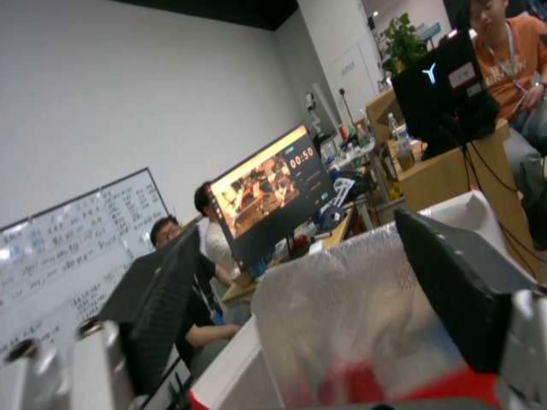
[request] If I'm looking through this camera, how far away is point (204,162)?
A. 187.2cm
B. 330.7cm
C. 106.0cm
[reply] B.
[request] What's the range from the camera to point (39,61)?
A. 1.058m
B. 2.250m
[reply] B.
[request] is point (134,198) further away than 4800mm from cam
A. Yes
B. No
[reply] B.
